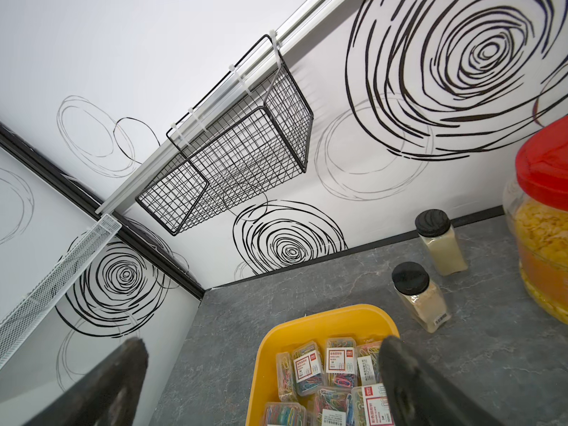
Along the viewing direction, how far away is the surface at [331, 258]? 623 mm.
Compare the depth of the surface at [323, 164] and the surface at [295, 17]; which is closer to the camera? The surface at [295, 17].
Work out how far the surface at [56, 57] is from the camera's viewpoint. 423 mm.
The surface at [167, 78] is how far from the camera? 418 mm.
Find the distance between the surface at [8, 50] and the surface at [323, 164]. 671 mm.
